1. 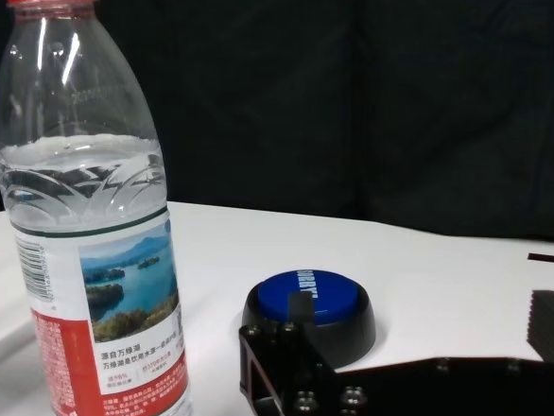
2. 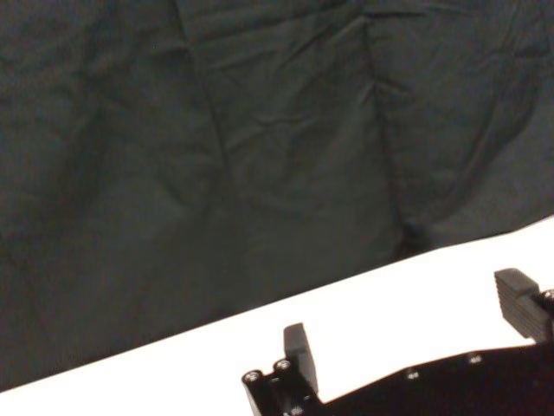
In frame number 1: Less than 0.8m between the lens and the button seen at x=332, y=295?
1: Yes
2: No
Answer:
1: Yes
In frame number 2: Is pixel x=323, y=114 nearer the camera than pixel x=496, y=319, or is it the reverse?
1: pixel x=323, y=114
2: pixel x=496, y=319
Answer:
2: pixel x=496, y=319
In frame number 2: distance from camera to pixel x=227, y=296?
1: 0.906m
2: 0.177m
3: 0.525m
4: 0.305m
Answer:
3: 0.525m
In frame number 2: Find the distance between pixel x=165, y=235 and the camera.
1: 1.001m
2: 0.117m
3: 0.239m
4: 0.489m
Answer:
4: 0.489m
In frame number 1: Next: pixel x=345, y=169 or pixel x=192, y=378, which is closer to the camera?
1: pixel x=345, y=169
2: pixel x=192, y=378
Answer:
2: pixel x=192, y=378
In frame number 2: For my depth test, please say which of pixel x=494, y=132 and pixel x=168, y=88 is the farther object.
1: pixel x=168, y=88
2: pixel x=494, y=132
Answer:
2: pixel x=494, y=132
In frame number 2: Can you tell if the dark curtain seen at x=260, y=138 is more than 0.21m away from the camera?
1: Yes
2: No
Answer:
1: Yes
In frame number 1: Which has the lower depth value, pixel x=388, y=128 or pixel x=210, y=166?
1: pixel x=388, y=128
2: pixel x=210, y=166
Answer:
1: pixel x=388, y=128
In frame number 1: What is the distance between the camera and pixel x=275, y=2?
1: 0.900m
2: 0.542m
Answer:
2: 0.542m
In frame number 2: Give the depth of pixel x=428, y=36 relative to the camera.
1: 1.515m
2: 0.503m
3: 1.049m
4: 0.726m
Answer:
2: 0.503m
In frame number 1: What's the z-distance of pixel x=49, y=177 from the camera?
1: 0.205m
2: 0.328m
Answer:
1: 0.205m
